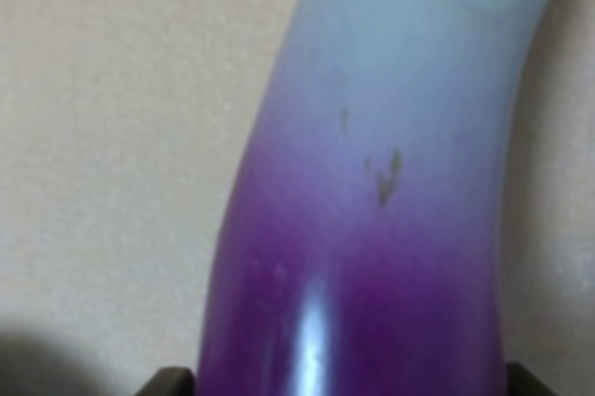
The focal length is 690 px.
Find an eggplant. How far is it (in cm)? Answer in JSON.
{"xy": [351, 390], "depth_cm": 8.1}
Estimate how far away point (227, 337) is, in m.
0.089
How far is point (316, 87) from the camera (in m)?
0.089
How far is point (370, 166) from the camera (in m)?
0.085
